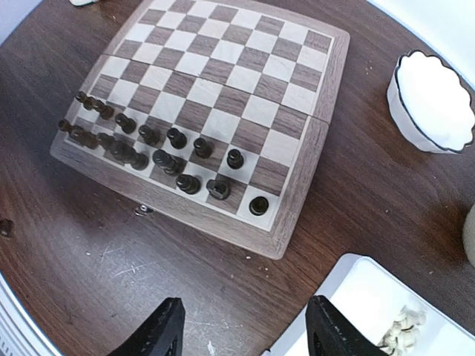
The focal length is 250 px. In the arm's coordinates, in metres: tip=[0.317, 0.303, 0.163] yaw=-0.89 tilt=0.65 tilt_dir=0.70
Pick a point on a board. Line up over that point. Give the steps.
Board: at (241, 74)
Going straight down, the gripper lands at: (246, 266)
Offset right in the picture ≈ -0.002 m
Offset up in the picture ≈ 0.196 m
Picture right, in the arm's axes = (cos(yaw), sin(yaw)) = (cos(-0.89), sin(-0.89)) = (0.629, -0.777)
Picture up, in the arm's axes = (-sin(yaw), cos(yaw)) = (0.777, 0.629)
Move = offset right × picture right + offset up × picture up = -0.002 × (0.629, -0.777) + 0.196 × (0.777, 0.629) = (0.151, 0.125) m
Target = tip + move = (0.317, 0.303) + (0.151, 0.125) = (0.468, 0.428) m
Distance to move = √(0.151² + 0.125²) = 0.196 m
Lined up before moving (within 0.02 m)? 0.196 ≥ 0.02, so no
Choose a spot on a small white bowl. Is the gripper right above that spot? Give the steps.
Small white bowl: at (433, 115)
Going straight down, the gripper lands at: (246, 266)
Offset right in the picture ≈ 0.256 m
Offset up in the picture ≈ 0.170 m
Picture right, in the arm's axes = (cos(yaw), sin(yaw)) = (cos(-0.89), sin(-0.89)) = (0.629, -0.777)
Picture up, in the arm's axes = (-sin(yaw), cos(yaw)) = (0.777, 0.629)
Move = offset right × picture right + offset up × picture up = 0.256 × (0.629, -0.777) + 0.170 × (0.777, 0.629) = (0.293, -0.092) m
Target = tip + move = (0.317, 0.303) + (0.293, -0.092) = (0.610, 0.211) m
Distance to move = √(0.293² + (-0.092)²) = 0.307 m
Lined up (within 0.02 m)? 0.307 ≥ 0.02, so no
